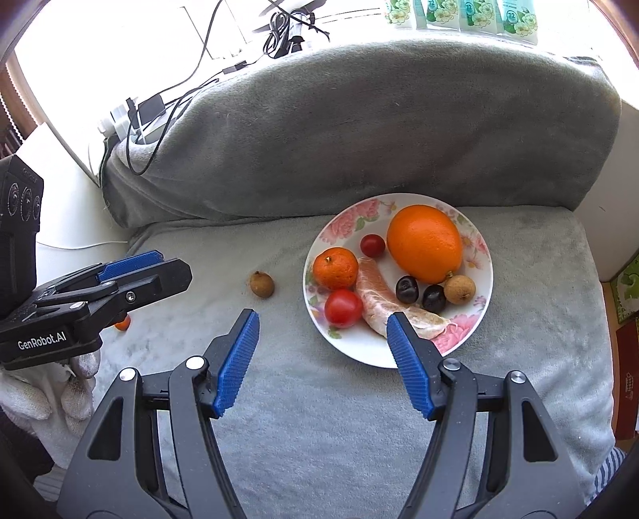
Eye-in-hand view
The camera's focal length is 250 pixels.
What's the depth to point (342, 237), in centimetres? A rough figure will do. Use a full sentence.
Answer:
Point (342, 237) lies at roughly 26cm from the camera.
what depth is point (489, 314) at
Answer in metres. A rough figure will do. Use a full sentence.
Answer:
Relative to the camera, point (489, 314) sits at a depth of 0.19m.
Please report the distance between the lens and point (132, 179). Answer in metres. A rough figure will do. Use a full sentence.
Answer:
The distance between the lens and point (132, 179) is 0.30m.
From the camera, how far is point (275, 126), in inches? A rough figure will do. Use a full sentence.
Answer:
Point (275, 126) appears at a camera distance of 8in.
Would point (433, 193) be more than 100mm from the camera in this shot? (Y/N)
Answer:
Y
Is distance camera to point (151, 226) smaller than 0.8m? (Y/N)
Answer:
Y
